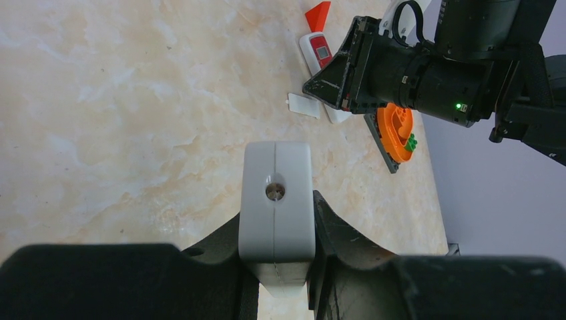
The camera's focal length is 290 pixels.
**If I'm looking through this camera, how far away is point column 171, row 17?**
27.0 centimetres

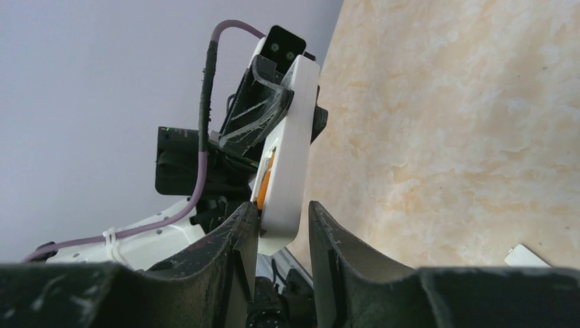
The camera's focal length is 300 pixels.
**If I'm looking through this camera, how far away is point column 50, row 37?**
52.5 centimetres

